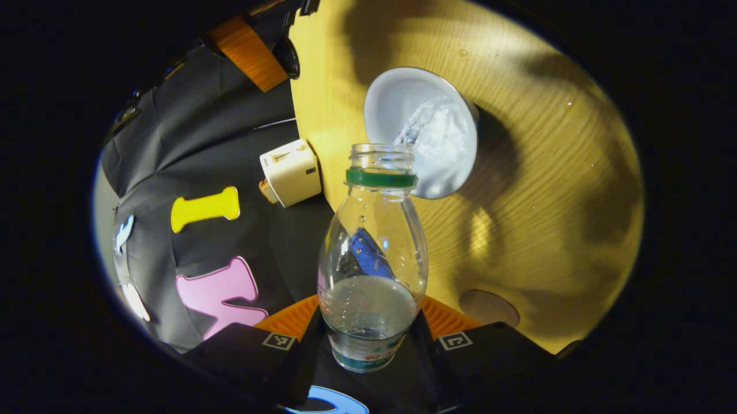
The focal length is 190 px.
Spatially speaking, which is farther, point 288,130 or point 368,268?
point 288,130

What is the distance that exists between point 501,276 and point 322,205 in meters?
0.523

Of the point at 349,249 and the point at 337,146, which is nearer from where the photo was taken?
the point at 349,249

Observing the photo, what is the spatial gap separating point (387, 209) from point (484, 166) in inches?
3.69

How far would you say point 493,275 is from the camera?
0.151 metres

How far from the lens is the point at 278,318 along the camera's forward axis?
0.260 ft

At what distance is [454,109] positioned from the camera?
6.9cm

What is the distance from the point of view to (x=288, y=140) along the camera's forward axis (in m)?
0.580

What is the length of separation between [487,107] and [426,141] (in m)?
0.054

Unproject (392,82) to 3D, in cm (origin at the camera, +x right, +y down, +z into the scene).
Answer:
(1.5, -8.6, 8.5)

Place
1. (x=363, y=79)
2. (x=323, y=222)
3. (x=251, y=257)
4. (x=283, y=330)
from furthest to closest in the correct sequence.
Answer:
1. (x=323, y=222)
2. (x=251, y=257)
3. (x=363, y=79)
4. (x=283, y=330)

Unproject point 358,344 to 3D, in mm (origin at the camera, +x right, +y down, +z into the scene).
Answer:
(-5, 86, 76)

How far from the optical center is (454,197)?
0.161 metres

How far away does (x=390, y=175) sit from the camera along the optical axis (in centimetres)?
7.4

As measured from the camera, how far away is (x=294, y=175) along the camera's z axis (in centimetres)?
43.0

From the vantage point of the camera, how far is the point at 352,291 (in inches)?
3.10

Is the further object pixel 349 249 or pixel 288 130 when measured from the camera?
pixel 288 130

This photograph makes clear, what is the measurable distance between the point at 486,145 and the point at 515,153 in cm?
2.3

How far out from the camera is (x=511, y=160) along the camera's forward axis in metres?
0.092

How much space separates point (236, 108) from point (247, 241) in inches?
22.30

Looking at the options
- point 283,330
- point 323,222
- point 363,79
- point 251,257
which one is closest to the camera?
point 283,330

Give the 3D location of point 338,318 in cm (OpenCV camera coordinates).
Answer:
(-1.5, 6.5, 8.0)

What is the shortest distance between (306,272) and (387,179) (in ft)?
1.403
